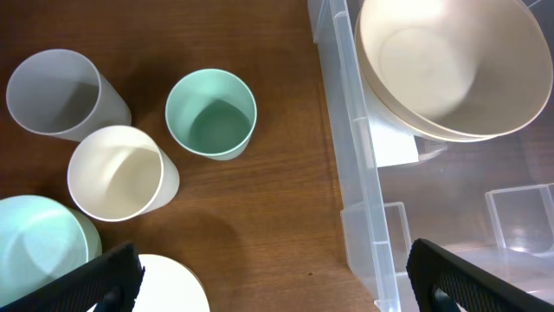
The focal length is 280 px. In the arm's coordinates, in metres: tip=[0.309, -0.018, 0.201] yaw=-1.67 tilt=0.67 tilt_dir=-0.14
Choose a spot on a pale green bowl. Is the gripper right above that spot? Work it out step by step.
Pale green bowl: at (35, 243)
Going straight down, the gripper lands at: (269, 230)
Gap right in the image ≈ -0.241 m
Gap up in the image ≈ -0.014 m
Image right, in the arm's axes = (cos(yaw), sin(yaw)) = (cos(-1.67), sin(-1.67)) = (-0.099, -0.995)
Image up, in the arm's axes = (-sin(yaw), cos(yaw)) = (0.995, -0.099)
Move = gap right × image right + gap up × image up = -0.241 × (-0.099, -0.995) + (-0.014) × (0.995, -0.099) = (0.010, 0.241) m
Target = tip + move = (0.309, -0.018) + (0.010, 0.241) = (0.319, 0.223) m
Length of the move = √(0.010² + 0.241²) = 0.241 m
Lined up (within 0.02 m)? 0.241 ≥ 0.02, so no
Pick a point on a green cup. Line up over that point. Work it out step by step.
Green cup: at (210, 113)
Going straight down, the gripper lands at: (269, 230)
Gap right in the image ≈ -0.067 m
Gap up in the image ≈ 0.127 m
Image right, in the arm's axes = (cos(yaw), sin(yaw)) = (cos(-1.67), sin(-1.67)) = (-0.099, -0.995)
Image up, in the arm's axes = (-sin(yaw), cos(yaw)) = (0.995, -0.099)
Move = gap right × image right + gap up × image up = -0.067 × (-0.099, -0.995) + 0.127 × (0.995, -0.099) = (0.133, 0.054) m
Target = tip + move = (0.309, -0.018) + (0.133, 0.054) = (0.442, 0.036) m
Length of the move = √(0.133² + 0.054²) = 0.144 m
Already lined up (within 0.02 m)? 0.144 ≥ 0.02, so no
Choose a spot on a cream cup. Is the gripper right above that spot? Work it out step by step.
Cream cup: at (117, 173)
Going straight down, the gripper lands at: (269, 230)
Gap right in the image ≈ -0.155 m
Gap up in the image ≈ 0.056 m
Image right, in the arm's axes = (cos(yaw), sin(yaw)) = (cos(-1.67), sin(-1.67)) = (-0.099, -0.995)
Image up, in the arm's axes = (-sin(yaw), cos(yaw)) = (0.995, -0.099)
Move = gap right × image right + gap up × image up = -0.155 × (-0.099, -0.995) + 0.056 × (0.995, -0.099) = (0.071, 0.149) m
Target = tip + move = (0.309, -0.018) + (0.071, 0.149) = (0.380, 0.131) m
Length of the move = √(0.071² + 0.149²) = 0.165 m
Lined up (within 0.02 m)? 0.165 ≥ 0.02, so no
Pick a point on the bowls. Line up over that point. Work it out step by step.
Bowls: at (450, 64)
Going straight down, the gripper lands at: (269, 230)
Gap right in the image ≈ 0.217 m
Gap up in the image ≈ 0.197 m
Image right, in the arm's axes = (cos(yaw), sin(yaw)) = (cos(-1.67), sin(-1.67)) = (-0.099, -0.995)
Image up, in the arm's axes = (-sin(yaw), cos(yaw)) = (0.995, -0.099)
Move = gap right × image right + gap up × image up = 0.217 × (-0.099, -0.995) + 0.197 × (0.995, -0.099) = (0.175, -0.235) m
Target = tip + move = (0.309, -0.018) + (0.175, -0.235) = (0.484, -0.253) m
Length of the move = √(0.175² + (-0.235)²) = 0.293 m
Already lined up (within 0.02 m)? 0.293 ≥ 0.02, so no
